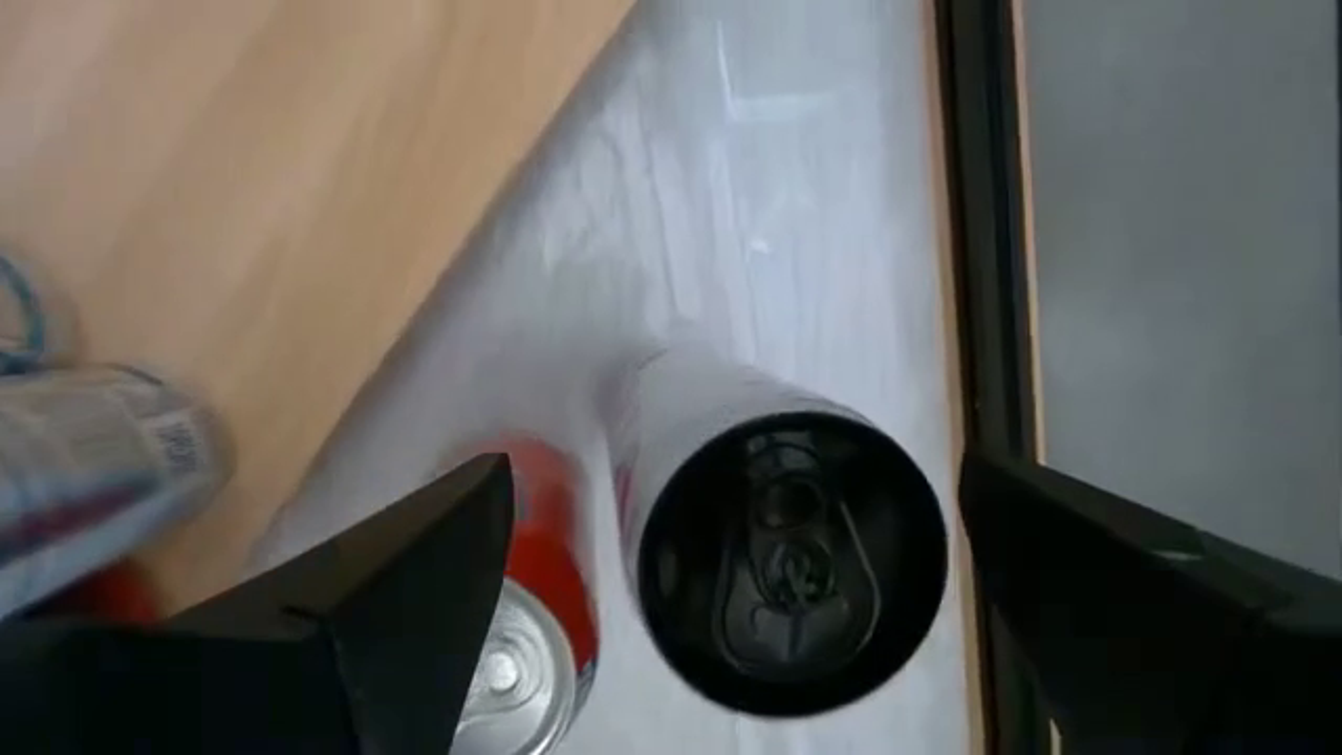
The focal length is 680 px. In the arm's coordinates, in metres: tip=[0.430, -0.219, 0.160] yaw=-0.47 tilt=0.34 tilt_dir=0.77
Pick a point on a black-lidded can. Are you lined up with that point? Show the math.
Black-lidded can: pixel (781, 512)
Spot straight below the gripper: (724, 482)
Error right in the picture ≈ 0.011 m
Error up in the picture ≈ -0.006 m
Picture right, in the arm's axes = (cos(yaw), sin(yaw)) = (cos(-0.47), sin(-0.47)) = (0.892, -0.453)
Picture up, in the arm's axes = (-sin(yaw), cos(yaw)) = (0.453, 0.892)
Move = error right × picture right + error up × picture up = 0.011 × (0.892, -0.453) + (-0.006) × (0.453, 0.892) = (0.007, -0.010) m
New position = tip + move = (0.430, -0.219) + (0.007, -0.010) = (0.437, -0.229) m
Length of the move = √(0.007² + (-0.010)²) = 0.012 m
Lined up (within 0.02 m)? 0.012 < 0.02, so yes
